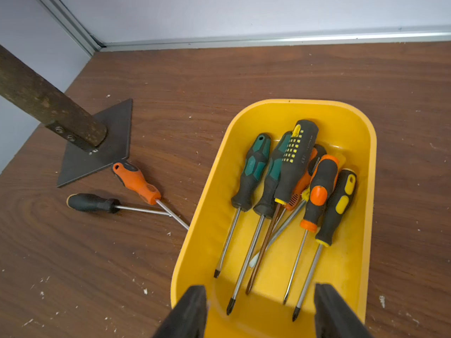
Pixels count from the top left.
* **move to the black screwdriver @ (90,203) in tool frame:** 25.4 cm left / 12.6 cm down / 23.8 cm forward
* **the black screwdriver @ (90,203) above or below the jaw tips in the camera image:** above
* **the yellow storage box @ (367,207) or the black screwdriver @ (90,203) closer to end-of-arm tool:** the yellow storage box
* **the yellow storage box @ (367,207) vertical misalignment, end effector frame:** 3.8 cm down
